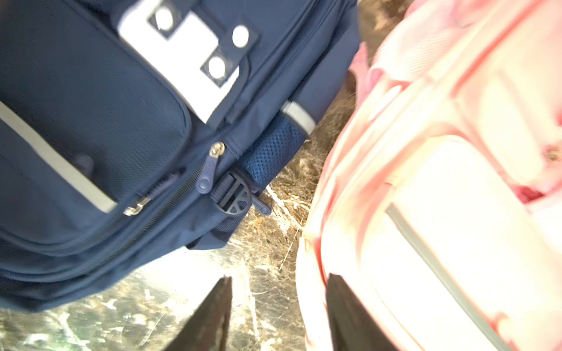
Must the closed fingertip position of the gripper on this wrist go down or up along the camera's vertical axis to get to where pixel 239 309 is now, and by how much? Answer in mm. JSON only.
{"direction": "down", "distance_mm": 89}

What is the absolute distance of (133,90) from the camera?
14.7 cm

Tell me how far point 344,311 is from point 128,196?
152 mm

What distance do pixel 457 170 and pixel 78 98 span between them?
11.68 inches

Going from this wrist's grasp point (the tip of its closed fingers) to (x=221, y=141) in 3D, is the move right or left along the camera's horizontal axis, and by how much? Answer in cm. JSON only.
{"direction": "left", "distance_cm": 4.7}

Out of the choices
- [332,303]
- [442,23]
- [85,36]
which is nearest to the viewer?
[332,303]

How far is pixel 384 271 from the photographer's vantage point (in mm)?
160

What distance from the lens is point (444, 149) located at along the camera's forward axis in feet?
0.533

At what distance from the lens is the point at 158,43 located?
0.486 feet

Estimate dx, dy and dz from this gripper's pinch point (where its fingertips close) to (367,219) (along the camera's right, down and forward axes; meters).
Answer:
(0.069, -0.018, 0.059)

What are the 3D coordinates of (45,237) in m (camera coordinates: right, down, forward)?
(-0.156, 0.039, 0.131)

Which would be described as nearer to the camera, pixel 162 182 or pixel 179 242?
pixel 162 182

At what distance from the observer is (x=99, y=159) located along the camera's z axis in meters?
0.140

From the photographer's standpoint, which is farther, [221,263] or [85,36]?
[221,263]

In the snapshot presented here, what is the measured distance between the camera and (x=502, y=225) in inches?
6.54

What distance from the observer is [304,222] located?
0.223 metres

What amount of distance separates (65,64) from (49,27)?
0.093 ft

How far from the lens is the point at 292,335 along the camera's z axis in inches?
8.78

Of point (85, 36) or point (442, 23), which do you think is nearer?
point (85, 36)

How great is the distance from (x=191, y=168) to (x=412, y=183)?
17.7 cm

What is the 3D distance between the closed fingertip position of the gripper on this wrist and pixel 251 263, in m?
0.136

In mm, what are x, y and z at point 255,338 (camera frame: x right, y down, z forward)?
(-27, 172, 221)

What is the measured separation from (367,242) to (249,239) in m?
0.123

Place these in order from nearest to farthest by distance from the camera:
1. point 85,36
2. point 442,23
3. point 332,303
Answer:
1. point 332,303
2. point 85,36
3. point 442,23

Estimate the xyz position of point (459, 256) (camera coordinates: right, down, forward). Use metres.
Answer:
(0.151, 0.064, 0.164)

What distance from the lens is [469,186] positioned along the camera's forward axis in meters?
0.164

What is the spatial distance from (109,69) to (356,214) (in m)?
0.214
